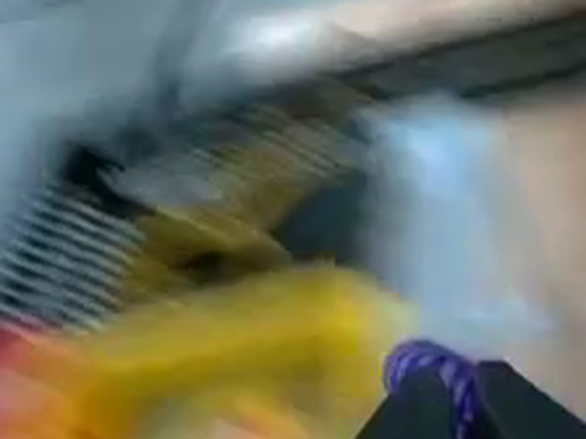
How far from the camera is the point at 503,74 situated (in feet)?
1.731

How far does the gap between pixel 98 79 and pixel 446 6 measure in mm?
2272

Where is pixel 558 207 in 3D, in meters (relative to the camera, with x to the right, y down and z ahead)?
(0.147, -0.007, 0.457)

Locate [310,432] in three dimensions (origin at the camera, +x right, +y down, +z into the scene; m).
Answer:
(0.005, 0.057, 0.224)

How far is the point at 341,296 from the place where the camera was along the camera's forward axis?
0.223 metres

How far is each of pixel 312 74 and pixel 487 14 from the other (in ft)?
0.442

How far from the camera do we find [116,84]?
267.2 centimetres

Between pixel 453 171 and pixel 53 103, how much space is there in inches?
95.69

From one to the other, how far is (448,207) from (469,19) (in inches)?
6.12

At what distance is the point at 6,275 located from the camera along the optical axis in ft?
1.516

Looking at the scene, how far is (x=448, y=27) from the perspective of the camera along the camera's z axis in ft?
1.922

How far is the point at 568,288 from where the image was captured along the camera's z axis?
42.0cm

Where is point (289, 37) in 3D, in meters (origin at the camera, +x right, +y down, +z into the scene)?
(-0.001, -0.146, 0.692)

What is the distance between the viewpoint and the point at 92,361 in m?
0.256

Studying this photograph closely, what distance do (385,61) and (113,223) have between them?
0.239 m

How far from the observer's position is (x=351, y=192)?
46.9 cm

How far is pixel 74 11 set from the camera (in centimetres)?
315.6

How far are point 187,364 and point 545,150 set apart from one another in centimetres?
31.4
